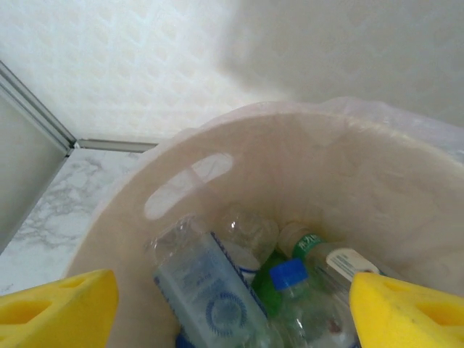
Input: To keep clear of the bottle near (336, 261), which way should the gripper head, right or left, from the camera's view?
Output: left
Input: If each half of the frame held a separate inventory, which half's inventory, right or left, would be missing the bottle near (336, 261)?
Output: left
